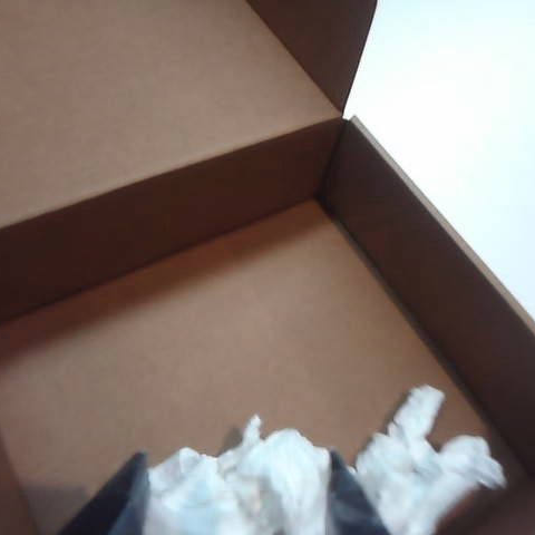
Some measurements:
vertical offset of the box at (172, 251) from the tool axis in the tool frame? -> Down by 3.8 cm
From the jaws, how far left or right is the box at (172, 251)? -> Left by 5.1 cm
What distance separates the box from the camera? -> About 25.8 cm
